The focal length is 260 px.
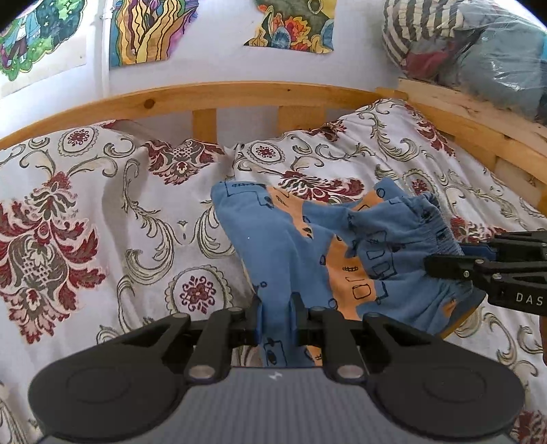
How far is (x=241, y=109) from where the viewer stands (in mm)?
483

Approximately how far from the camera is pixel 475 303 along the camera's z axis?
0.520 ft

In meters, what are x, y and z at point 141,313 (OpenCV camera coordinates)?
(-0.131, 0.075, 0.213)

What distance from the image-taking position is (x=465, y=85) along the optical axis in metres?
0.399

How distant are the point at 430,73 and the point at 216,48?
54.0 cm

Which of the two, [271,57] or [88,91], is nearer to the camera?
[88,91]

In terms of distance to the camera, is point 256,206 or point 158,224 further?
point 158,224

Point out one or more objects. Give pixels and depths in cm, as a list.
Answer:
- wooden rail (239, 94): 45.4 cm
- bed (102, 221): 23.5 cm
- pants (308, 253): 18.7 cm

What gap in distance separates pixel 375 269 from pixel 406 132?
37.0cm

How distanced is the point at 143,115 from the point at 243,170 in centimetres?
23.9

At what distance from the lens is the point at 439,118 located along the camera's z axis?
515 mm

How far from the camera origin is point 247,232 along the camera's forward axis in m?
0.168

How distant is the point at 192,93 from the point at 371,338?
49.7cm

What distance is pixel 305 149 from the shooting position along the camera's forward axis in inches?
18.47

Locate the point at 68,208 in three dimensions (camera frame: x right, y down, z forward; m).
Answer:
(-0.241, -0.032, 0.220)

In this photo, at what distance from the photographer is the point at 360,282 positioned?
7.73 inches

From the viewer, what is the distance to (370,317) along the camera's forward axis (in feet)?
0.296

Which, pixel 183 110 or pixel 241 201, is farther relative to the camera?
pixel 183 110
